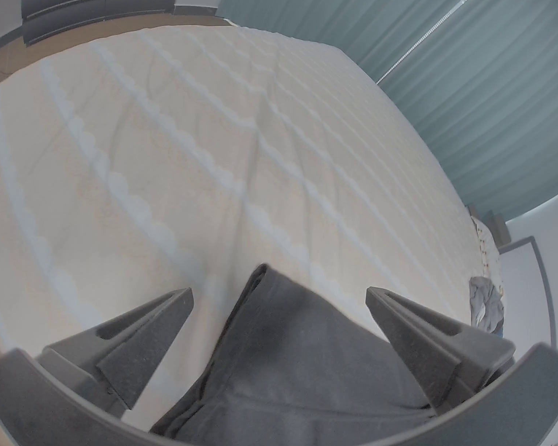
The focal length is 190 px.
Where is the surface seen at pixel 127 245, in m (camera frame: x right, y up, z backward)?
(-0.107, -0.019, -0.113)

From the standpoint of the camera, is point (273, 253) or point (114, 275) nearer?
point (114, 275)

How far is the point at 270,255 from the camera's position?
0.170m

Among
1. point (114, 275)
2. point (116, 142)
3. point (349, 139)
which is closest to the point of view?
point (114, 275)

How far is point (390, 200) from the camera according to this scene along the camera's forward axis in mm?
331

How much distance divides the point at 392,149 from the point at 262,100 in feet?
1.341

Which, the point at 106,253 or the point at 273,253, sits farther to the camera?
the point at 273,253

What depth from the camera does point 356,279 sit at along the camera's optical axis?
216mm

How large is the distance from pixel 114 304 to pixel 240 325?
88mm

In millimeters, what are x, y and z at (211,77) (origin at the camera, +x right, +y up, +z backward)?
(-98, 207, -214)

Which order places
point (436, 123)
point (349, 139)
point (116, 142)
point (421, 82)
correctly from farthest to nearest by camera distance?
point (436, 123), point (421, 82), point (349, 139), point (116, 142)

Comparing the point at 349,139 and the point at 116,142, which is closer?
the point at 116,142

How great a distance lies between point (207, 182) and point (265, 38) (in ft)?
1.577

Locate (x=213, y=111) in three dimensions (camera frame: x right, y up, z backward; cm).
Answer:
(-7.9, 13.2, -19.5)

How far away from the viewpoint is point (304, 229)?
199mm

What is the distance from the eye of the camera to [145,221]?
12.5 cm

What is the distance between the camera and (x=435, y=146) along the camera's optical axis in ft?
3.750

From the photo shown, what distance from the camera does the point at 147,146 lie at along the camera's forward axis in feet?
0.464

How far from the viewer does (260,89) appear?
0.822ft

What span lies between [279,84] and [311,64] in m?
0.260

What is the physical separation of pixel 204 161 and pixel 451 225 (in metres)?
0.809

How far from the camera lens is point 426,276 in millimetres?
319

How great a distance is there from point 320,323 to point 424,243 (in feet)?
1.124
